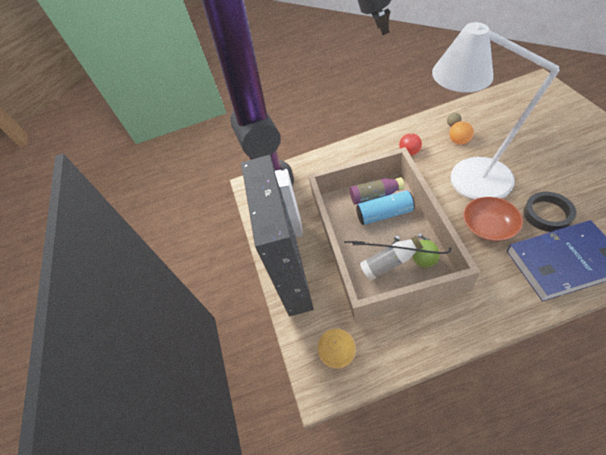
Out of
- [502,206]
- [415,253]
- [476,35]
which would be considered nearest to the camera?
[476,35]

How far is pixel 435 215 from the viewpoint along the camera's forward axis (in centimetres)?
84.0

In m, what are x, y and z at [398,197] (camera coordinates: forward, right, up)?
(0.884, 0.230, 0.072)

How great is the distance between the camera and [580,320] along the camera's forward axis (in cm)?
145.4

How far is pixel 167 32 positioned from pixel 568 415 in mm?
2572

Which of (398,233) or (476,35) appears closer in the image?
(476,35)

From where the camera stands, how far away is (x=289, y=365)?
75.1cm

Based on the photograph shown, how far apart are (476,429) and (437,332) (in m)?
0.822

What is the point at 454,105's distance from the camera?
1.122 m

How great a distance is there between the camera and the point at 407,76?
2521 millimetres

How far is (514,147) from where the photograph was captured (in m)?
0.991

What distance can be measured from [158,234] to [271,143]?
4.586 feet

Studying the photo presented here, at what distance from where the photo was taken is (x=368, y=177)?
0.987 m

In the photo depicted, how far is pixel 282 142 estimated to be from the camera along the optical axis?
91.74 inches

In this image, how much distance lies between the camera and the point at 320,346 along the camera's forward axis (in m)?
0.706

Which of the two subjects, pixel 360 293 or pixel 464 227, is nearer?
pixel 360 293

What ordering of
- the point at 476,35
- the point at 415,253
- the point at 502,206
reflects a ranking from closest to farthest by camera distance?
the point at 476,35 → the point at 415,253 → the point at 502,206

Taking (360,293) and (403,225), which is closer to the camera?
(360,293)

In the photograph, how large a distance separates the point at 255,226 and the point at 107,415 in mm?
456

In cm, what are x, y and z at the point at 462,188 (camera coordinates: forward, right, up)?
(91.7, 39.7, 9.7)

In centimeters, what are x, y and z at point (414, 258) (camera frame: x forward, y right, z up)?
(80.6, 24.4, -6.9)

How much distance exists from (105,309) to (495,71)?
2.617 meters

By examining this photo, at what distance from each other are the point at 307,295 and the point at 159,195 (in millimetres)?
1755
